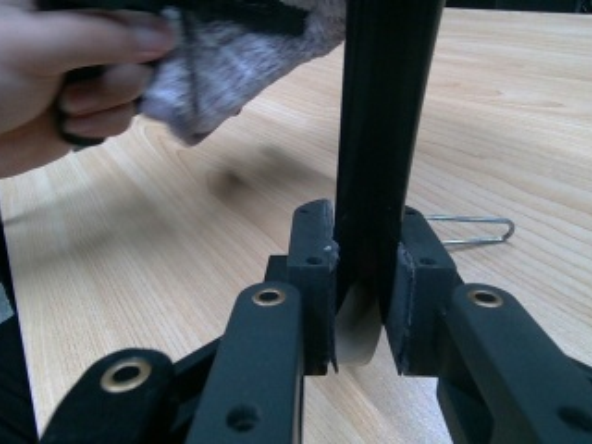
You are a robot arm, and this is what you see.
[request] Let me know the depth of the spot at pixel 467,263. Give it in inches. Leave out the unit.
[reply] 7.2
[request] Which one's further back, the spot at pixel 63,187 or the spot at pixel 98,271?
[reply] spot at pixel 63,187
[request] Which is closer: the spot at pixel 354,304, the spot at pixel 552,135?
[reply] spot at pixel 354,304
